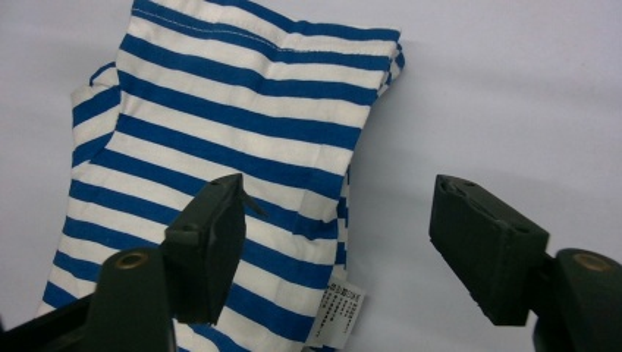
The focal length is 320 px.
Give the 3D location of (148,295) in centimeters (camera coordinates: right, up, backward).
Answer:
(-2.8, -2.1, -5.4)

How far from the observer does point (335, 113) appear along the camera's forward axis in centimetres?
12.3

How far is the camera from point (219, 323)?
0.122m

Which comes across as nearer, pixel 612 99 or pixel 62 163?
pixel 612 99

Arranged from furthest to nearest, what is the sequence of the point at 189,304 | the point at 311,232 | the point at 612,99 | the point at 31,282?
the point at 31,282 → the point at 612,99 → the point at 311,232 → the point at 189,304

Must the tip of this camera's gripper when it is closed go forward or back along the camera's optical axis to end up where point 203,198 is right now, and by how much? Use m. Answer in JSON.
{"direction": "back", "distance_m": 0.032}

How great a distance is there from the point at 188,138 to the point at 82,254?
78mm

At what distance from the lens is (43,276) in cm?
17.4

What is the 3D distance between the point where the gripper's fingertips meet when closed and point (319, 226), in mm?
15

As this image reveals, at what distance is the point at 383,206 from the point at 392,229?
11 millimetres

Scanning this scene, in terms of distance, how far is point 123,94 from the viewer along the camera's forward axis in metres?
0.149

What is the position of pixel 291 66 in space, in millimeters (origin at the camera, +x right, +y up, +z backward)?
(-9, 49, -143)

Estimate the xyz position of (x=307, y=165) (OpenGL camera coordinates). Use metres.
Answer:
(-0.001, 0.004, -0.125)

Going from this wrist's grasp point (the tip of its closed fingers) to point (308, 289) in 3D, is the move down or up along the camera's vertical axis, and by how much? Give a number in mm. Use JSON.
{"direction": "down", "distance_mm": 35}

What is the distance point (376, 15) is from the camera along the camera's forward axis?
171mm

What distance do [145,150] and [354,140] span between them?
0.326 ft

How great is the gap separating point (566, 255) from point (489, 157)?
0.292ft

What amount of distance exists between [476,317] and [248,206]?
107 millimetres

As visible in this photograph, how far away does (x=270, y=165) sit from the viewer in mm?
132

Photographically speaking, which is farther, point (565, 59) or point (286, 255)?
point (565, 59)

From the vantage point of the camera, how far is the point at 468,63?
155 millimetres

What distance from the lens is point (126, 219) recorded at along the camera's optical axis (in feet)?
0.497

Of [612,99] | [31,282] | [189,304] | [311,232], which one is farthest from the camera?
[31,282]

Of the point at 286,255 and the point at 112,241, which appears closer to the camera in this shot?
the point at 286,255

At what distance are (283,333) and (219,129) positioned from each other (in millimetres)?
90

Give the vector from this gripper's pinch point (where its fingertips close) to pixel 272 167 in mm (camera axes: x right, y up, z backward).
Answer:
(-25, 10, -20)

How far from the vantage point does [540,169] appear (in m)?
0.139
